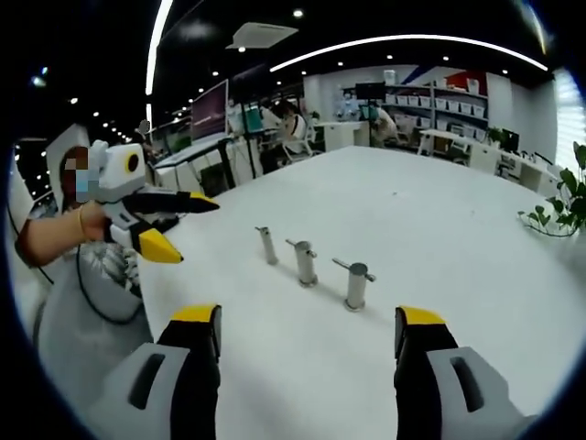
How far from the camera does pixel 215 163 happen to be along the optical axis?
1.874 meters

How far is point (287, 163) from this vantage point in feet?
7.836

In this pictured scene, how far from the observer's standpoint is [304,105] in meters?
5.207

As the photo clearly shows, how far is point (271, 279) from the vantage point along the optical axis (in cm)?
27.3

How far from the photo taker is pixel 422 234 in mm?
312

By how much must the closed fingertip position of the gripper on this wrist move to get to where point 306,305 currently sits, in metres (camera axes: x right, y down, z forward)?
(0.001, 0.040, 0.102)

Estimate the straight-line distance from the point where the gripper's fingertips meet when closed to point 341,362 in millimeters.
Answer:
91

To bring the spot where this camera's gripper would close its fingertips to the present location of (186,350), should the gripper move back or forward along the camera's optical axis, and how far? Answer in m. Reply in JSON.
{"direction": "back", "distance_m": 0.065}

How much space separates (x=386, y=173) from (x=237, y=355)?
65.2 cm

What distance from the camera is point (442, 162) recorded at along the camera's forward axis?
0.728 m

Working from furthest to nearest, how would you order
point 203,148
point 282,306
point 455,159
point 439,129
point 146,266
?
point 439,129 → point 455,159 → point 203,148 → point 146,266 → point 282,306

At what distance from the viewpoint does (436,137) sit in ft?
11.421

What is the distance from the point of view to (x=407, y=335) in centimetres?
7.2

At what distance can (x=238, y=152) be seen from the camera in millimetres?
1940

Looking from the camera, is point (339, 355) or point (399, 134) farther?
point (399, 134)

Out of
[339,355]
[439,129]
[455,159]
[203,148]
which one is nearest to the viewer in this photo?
[339,355]

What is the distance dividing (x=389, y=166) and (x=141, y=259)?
86.0cm

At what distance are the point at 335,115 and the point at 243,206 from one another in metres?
5.501

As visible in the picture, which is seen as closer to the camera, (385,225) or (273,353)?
(273,353)

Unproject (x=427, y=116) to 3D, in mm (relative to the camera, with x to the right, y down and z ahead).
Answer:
(3060, -2628, 3514)

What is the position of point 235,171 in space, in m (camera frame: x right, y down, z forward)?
(-0.739, -0.578, 2.019)

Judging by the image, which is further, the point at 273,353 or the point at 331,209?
the point at 331,209

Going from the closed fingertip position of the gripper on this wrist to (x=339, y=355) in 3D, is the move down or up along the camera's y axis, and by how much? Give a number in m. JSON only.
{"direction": "down", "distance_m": 0.073}

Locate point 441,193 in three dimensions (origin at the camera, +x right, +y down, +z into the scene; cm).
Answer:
(39.7, -8.6, 44.7)

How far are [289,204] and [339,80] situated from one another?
19.904 feet

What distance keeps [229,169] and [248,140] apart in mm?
1105

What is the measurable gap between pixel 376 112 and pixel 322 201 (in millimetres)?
4038
